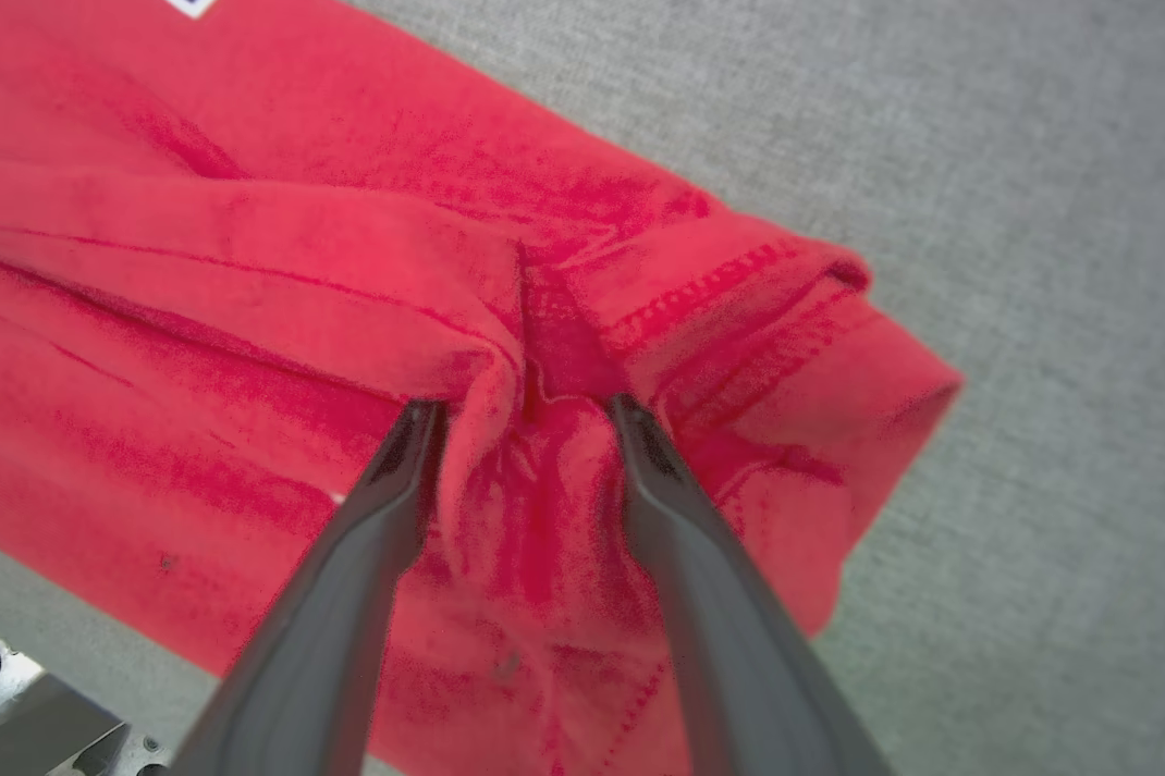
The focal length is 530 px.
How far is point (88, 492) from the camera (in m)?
0.119
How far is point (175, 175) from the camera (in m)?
0.109
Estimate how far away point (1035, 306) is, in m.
0.095
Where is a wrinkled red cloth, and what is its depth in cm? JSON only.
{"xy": [211, 230], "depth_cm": 10.3}
